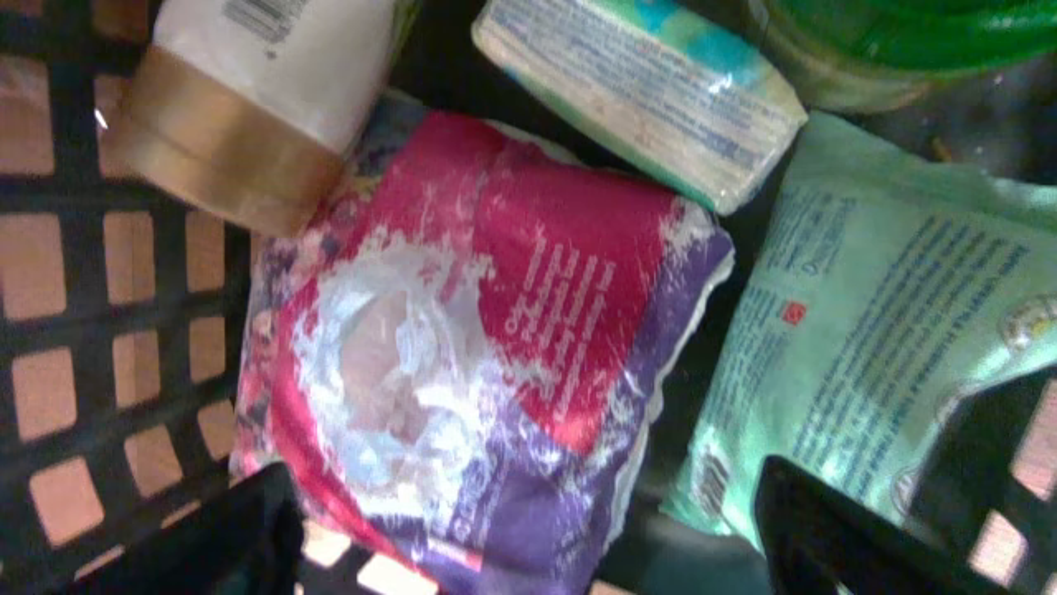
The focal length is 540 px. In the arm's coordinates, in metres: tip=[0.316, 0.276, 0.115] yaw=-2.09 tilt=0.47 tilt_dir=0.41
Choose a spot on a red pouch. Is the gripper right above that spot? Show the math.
Red pouch: at (479, 346)
Spot straight below the gripper: (585, 413)
Gap right in the image: about -0.026 m
Gap up in the image: about 0.015 m
Image right, in the arm's axes = (cos(yaw), sin(yaw)) = (cos(-2.09), sin(-2.09)) = (-0.496, -0.868)
Image up, in the arm's axes = (-sin(yaw), cos(yaw)) = (0.868, -0.496)
Move = gap right * image right + gap up * image up = -0.026 * (-0.496, -0.868) + 0.015 * (0.868, -0.496) = (0.026, 0.015) m
Goal = tip + move = (0.316, 0.276) + (0.026, 0.015) = (0.342, 0.291) m
Distance to move = sqrt(0.026^2 + 0.015^2) = 0.030 m
Lined up (within 0.02 m)? 0.030 >= 0.02, so no
